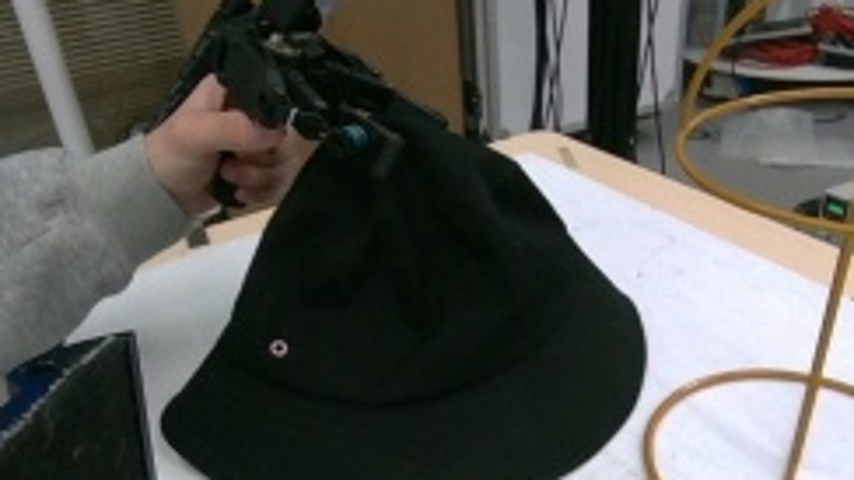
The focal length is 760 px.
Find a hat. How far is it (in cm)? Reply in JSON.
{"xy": [418, 380], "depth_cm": 44.8}
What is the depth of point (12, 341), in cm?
43.4
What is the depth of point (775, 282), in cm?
56.5
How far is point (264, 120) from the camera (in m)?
0.42
